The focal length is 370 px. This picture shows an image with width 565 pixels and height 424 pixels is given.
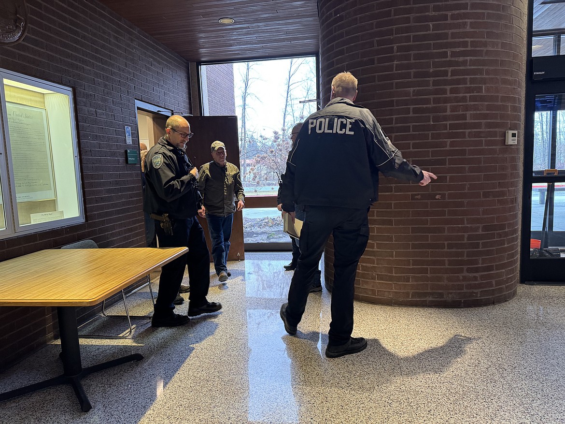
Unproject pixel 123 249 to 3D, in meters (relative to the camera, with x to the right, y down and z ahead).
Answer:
(-1.21, 0.28, 2.80)

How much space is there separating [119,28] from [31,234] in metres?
2.52

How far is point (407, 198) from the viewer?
3.32m

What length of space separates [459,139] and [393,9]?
4.17 feet

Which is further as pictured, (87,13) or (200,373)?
(87,13)

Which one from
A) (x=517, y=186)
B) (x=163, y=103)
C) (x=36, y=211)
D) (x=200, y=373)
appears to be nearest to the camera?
(x=200, y=373)

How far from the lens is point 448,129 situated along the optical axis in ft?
10.6

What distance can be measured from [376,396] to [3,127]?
3.10 meters

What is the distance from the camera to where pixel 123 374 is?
2.42 meters

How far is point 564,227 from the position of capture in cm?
399

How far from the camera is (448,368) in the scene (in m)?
2.36

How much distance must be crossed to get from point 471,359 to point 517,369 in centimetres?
26

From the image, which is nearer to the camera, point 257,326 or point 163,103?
point 257,326

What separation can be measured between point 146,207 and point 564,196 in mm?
4242

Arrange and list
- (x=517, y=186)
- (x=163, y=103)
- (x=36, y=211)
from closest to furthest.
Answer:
(x=36, y=211) → (x=517, y=186) → (x=163, y=103)

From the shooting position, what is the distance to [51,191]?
3143mm

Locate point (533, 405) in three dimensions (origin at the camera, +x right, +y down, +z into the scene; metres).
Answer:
(1.35, 1.04, 1.97)

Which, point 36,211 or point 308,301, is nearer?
point 36,211

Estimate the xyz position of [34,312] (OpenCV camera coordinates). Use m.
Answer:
(-1.91, 0.77, 2.81)

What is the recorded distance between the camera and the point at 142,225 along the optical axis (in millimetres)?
4457

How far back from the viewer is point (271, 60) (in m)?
5.79

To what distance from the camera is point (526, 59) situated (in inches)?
147

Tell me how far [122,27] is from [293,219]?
298 cm
